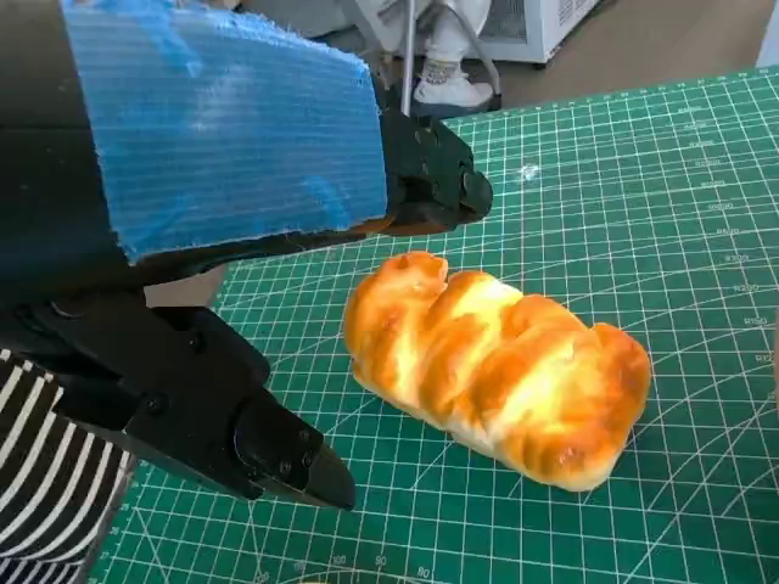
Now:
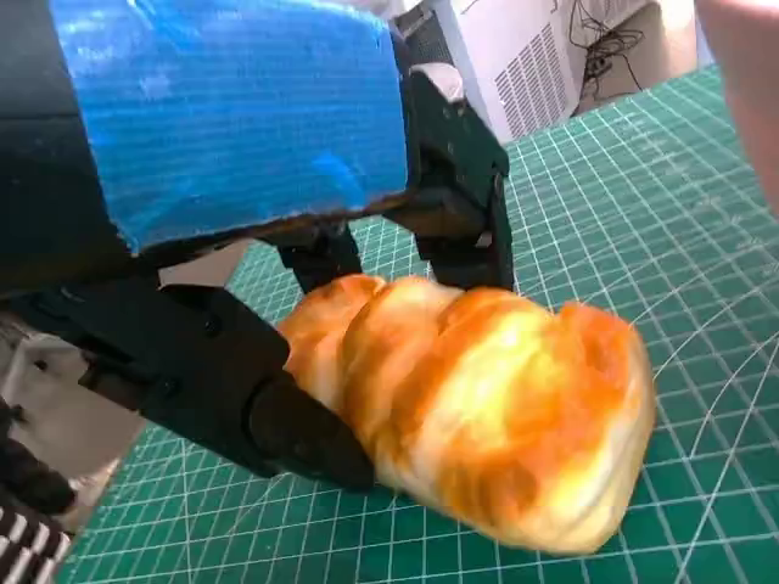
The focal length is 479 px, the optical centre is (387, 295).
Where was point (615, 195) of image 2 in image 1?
[654, 218]
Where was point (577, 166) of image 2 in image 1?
[627, 164]
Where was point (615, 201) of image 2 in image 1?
[652, 227]
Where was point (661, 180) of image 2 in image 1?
[701, 216]
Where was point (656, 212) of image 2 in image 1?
[686, 255]
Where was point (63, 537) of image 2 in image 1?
hidden
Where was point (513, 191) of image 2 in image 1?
[557, 175]
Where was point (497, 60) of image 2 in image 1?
out of view
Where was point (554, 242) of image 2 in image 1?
[586, 258]
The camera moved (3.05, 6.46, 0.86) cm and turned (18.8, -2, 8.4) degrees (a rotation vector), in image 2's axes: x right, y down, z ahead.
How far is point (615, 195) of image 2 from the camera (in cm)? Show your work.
In image 1: (654, 218)
Lens distortion: small
Corrected for the turn = (654, 218) rotated by (-18.8, 2, -8.4) degrees = (670, 336)
Parallax in y = 336 - 195 = 141 px
Pixels from centre = 336 - 295 = 41 px
Depth = (focal length * move down - pixels from centre * move ahead) / parallax = (479 * 6.46 - 41 * 0.86) / 141 = (3094.34 - 35.26) / 141 = 3059.08 / 141 = 21.7 cm
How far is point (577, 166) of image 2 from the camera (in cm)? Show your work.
In image 1: (627, 164)
Lens distortion: small
Corrected for the turn = (627, 164) rotated by (-18.8, 2, -8.4) degrees = (627, 289)
Parallax in y = 289 - 166 = 123 px
Pixels from centre = 289 - 295 = -6 px
Depth = (focal length * move down - pixels from centre * move ahead) / parallax = (479 * 6.46 - (-6) * 0.86) / 123 = (3094.34 - (-5.16)) / 123 = 3099.5 / 123 = 25.2 cm
